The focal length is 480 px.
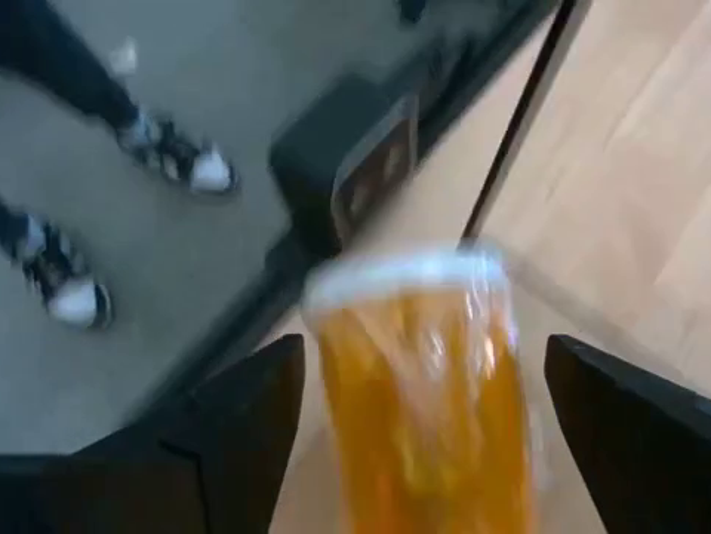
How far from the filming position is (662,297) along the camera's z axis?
174 millimetres

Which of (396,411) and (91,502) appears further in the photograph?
(396,411)

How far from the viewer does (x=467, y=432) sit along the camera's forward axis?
8.7 cm

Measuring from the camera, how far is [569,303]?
0.572 feet

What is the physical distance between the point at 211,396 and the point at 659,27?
0.863 ft

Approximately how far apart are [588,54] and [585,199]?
0.079m

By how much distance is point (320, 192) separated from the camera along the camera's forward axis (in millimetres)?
145

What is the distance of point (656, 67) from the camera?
21.4cm

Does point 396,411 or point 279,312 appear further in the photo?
point 279,312

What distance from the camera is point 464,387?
0.089 m

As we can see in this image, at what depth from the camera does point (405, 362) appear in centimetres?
9.0

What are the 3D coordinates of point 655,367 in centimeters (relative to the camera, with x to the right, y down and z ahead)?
(10.8, 3.6, 16.5)

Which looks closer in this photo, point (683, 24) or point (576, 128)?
point (576, 128)

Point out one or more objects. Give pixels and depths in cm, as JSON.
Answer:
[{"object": "orange medicine bottle", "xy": [425, 401], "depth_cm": 8.9}]

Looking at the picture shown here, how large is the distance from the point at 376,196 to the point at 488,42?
107 millimetres

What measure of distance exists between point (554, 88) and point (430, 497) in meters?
0.191

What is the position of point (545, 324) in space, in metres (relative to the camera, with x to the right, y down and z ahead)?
(0.070, 0.021, 0.172)

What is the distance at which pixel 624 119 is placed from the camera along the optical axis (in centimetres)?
20.4
